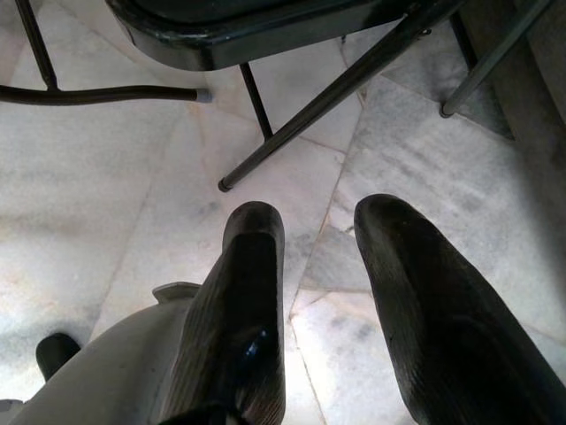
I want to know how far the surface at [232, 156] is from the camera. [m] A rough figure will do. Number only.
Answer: 0.64
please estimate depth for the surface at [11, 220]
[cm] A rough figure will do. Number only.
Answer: 64
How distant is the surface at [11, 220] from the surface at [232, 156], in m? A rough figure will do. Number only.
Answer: 0.41
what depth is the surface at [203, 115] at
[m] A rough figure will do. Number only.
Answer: 0.65
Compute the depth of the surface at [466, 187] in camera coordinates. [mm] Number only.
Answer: 662
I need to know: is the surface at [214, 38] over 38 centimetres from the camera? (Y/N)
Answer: N
